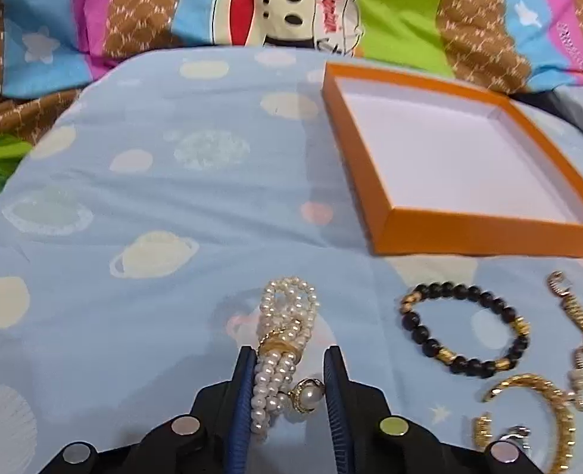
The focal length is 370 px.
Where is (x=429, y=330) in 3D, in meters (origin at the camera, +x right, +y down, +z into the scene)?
(0.065, 0.043, 0.161)

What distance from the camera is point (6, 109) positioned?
370mm

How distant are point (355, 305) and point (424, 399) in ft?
0.179

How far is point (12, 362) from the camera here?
12.4 cm

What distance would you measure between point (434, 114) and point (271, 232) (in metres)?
0.231

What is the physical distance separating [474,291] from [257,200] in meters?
0.131

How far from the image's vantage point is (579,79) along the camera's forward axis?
18.73 inches

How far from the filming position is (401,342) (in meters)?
0.156

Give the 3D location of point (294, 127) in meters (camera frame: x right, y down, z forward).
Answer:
(0.002, -0.083, 0.272)

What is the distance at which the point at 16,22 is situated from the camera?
0.331 meters

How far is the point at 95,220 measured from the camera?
7.42 inches

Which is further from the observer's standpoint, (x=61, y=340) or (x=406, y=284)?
(x=406, y=284)

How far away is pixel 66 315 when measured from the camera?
0.477 ft

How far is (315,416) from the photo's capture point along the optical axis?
130mm

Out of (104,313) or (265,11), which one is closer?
(104,313)

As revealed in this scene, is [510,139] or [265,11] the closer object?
[510,139]

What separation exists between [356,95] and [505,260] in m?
0.209

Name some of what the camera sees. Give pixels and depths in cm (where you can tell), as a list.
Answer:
- orange box [498, 232]: 18.4 cm
- black bead bracelet [465, 330]
- pearl bracelet [283, 351]
